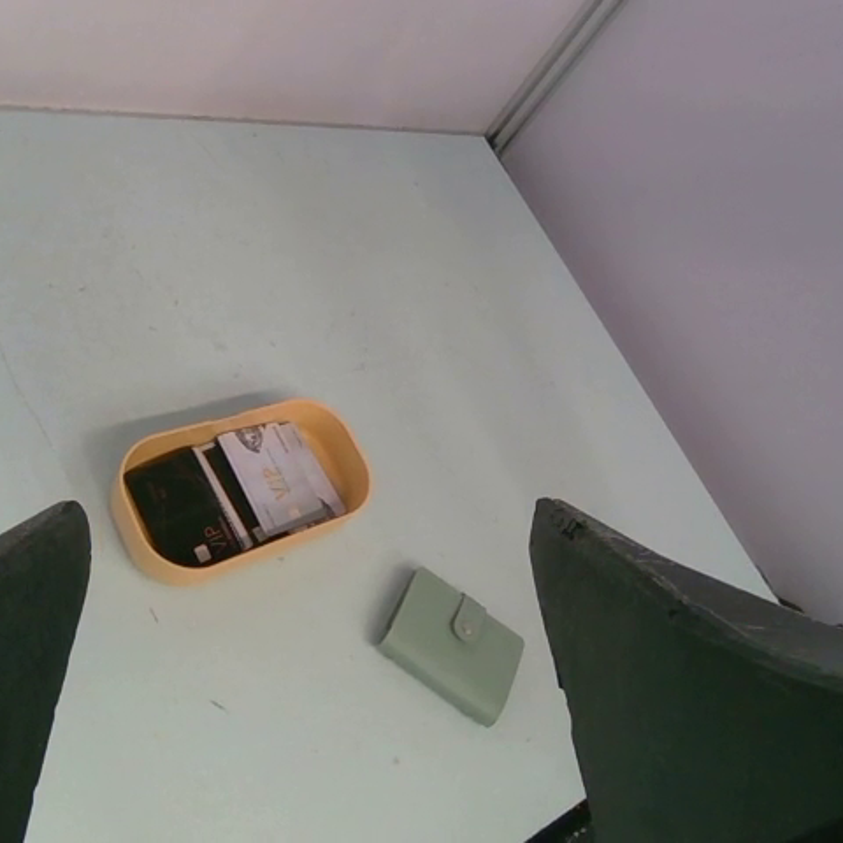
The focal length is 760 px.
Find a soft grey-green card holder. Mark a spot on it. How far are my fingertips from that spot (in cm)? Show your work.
Where the fingertips would meet: pixel (308, 514), depth ≈ 14.9 cm
Soft grey-green card holder: pixel (453, 648), depth ≈ 56.4 cm
Ahead = object depth - fingertip depth = 56.4 - 14.9 = 41.5 cm
Right of the fingertips ≈ 10.4 cm
Down from the fingertips ≈ 15.0 cm
Distance = √(ahead² + right² + down²) = √(41.5² + 10.4² + 15.0²) = 45.3 cm
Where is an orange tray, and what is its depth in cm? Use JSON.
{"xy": [320, 425], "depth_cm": 60.3}
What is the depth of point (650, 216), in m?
0.898
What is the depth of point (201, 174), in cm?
72.8
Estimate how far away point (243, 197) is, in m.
0.738
